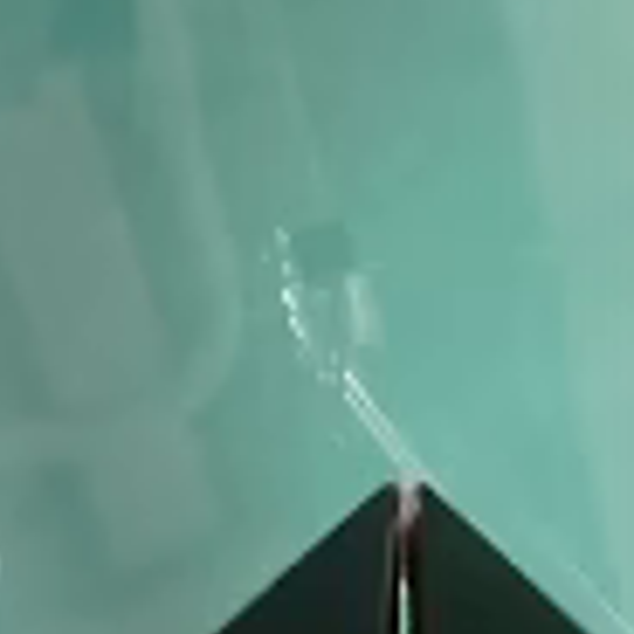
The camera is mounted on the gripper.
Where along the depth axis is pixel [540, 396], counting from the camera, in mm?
around 332 millimeters
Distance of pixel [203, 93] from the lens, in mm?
around 287 millimeters
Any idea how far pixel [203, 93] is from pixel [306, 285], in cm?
around 4.2 centimeters
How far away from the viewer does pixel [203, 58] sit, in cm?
around 28.5 centimeters
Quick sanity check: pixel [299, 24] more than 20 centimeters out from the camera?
yep
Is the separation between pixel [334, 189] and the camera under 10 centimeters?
nope
